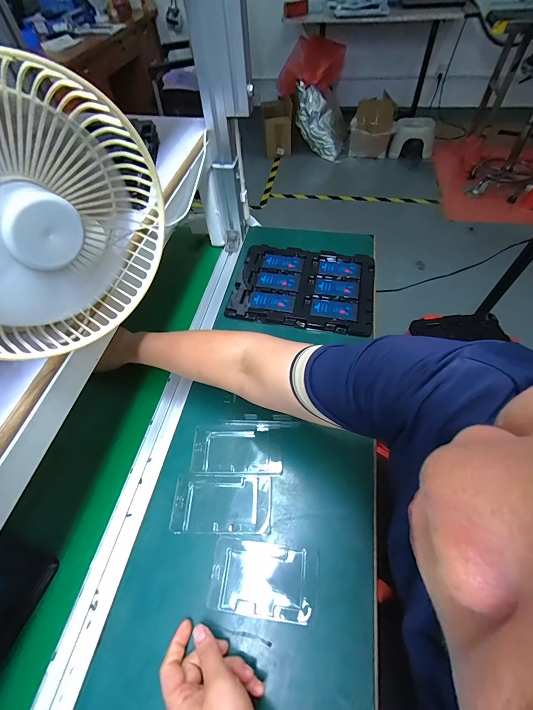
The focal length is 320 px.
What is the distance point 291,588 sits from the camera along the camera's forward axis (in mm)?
374

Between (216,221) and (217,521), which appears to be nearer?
(217,521)

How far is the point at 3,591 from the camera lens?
381mm

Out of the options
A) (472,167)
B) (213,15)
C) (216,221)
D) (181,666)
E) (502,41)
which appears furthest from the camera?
(472,167)

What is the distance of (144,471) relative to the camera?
0.465m

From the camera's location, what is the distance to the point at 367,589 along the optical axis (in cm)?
37.4

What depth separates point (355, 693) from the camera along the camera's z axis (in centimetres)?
32.3

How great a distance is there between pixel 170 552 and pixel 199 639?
10.4 cm

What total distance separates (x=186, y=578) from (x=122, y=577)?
0.083m

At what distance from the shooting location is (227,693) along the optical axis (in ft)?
0.906

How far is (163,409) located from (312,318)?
30.6cm

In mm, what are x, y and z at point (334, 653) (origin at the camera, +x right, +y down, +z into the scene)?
(72, 315, 340)

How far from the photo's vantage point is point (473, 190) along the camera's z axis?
1907mm

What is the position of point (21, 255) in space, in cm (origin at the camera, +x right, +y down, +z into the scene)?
(-17.1, -6.9, 22.4)

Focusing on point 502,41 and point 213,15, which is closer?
point 213,15

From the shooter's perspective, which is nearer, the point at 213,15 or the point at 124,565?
the point at 124,565

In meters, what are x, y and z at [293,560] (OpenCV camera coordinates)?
(0.032, 0.249, 0.390)

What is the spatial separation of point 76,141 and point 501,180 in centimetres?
240.5

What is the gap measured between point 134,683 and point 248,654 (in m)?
0.119

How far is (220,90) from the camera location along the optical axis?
516 mm

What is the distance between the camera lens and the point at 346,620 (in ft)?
1.167

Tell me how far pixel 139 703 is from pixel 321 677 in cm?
18.4

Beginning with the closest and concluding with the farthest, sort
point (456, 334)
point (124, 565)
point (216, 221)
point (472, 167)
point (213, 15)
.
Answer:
point (124, 565) < point (213, 15) < point (216, 221) < point (456, 334) < point (472, 167)
